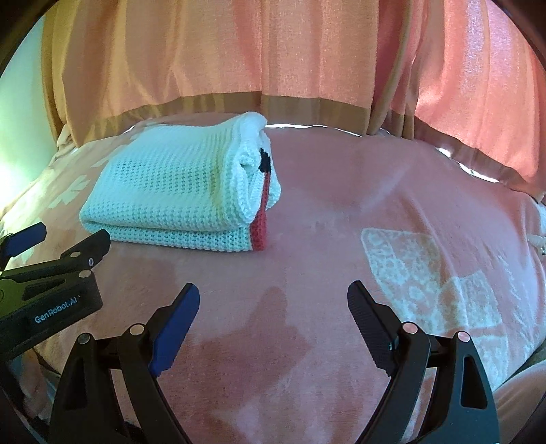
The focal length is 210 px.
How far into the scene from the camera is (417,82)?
1.114 feet

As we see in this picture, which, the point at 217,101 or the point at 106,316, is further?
the point at 217,101

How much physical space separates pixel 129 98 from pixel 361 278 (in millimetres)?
682

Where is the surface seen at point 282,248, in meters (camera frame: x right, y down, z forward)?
(0.010, 0.019, 0.203)

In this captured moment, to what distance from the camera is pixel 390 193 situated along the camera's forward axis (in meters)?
0.28

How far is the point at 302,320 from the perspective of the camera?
0.504ft

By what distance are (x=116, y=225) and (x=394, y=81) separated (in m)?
0.58

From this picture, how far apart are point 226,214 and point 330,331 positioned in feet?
0.39

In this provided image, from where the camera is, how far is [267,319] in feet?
0.50

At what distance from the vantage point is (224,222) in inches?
6.25

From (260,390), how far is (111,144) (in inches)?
25.10

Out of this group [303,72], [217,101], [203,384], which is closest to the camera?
[203,384]

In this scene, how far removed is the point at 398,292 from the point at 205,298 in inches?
6.91

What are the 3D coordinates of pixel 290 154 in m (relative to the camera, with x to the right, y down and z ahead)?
(0.033, -0.127, 0.346)

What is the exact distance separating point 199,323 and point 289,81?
480mm

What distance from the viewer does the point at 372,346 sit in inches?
2.93

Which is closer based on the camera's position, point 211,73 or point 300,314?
point 300,314

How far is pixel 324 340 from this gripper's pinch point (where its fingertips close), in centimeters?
6.3

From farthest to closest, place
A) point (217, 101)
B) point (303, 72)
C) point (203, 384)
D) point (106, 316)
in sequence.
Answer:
point (217, 101), point (303, 72), point (106, 316), point (203, 384)

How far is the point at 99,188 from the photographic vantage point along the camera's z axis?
17.4 cm

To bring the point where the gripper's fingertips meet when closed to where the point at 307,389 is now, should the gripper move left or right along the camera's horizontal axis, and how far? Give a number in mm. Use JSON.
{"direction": "right", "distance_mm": 24}

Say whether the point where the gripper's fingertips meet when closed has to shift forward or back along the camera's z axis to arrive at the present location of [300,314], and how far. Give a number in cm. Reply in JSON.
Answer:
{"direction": "forward", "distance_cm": 2.8}

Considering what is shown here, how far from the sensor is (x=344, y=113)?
428mm

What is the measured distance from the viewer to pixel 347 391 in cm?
11.1

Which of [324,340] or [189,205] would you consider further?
[189,205]

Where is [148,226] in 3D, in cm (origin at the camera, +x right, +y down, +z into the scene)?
(-11.2, -0.2, 17.0)

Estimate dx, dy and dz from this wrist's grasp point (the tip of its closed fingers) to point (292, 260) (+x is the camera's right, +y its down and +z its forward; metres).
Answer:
(0.018, -0.007, 0.065)
